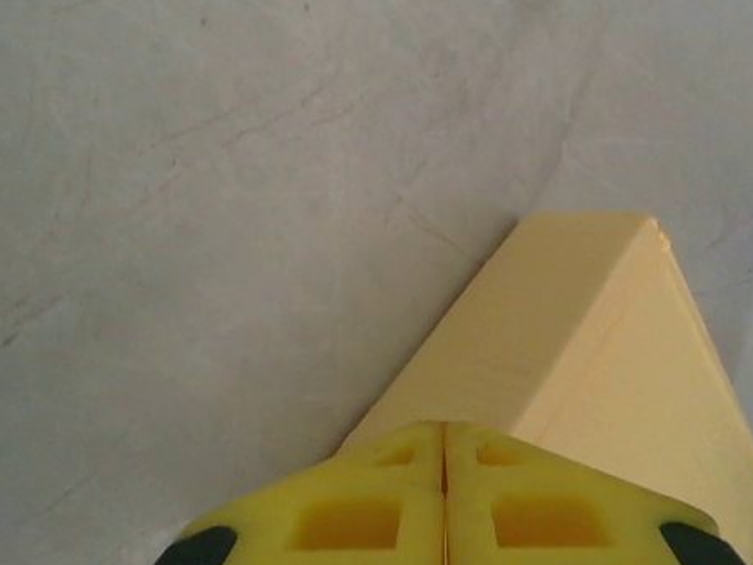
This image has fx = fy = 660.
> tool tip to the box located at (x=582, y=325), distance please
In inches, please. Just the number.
1.8
